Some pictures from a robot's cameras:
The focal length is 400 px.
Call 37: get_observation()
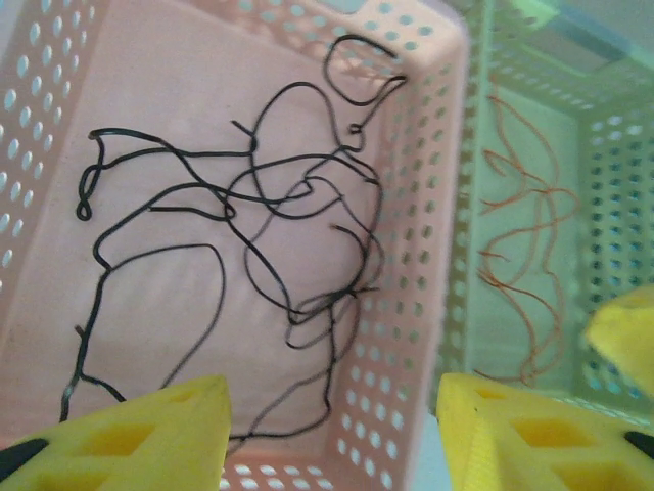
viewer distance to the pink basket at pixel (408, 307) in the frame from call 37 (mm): 228
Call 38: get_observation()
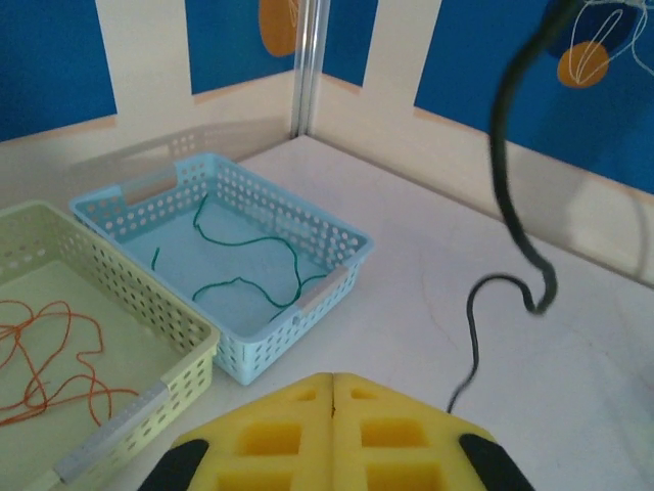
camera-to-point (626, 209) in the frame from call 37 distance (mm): 343
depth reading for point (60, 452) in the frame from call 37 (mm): 62
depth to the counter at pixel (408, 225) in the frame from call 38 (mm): 649
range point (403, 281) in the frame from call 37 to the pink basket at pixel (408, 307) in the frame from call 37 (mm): 17
